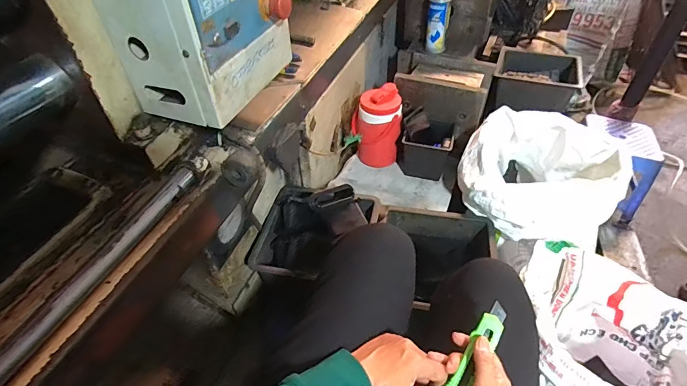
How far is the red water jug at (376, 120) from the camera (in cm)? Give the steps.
Edges: (385, 82), (376, 167)
Physical size ≈ 24.1 cm
Apparent size = sqrt((385 - 376)^2 + (167 - 82)^2) = 85 px
Focal length ≈ 380 px
Depth = focal length * physical size / apparent size = 380 * 24.1 / 85 = 107.7 cm
